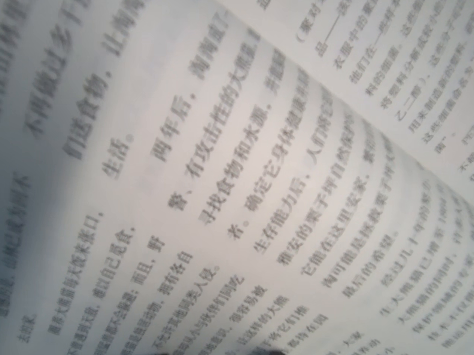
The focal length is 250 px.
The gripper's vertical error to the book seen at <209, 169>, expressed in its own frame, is 66 millimetres up.
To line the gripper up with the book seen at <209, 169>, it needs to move 4 millimetres left.
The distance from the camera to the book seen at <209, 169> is 65 millimetres.
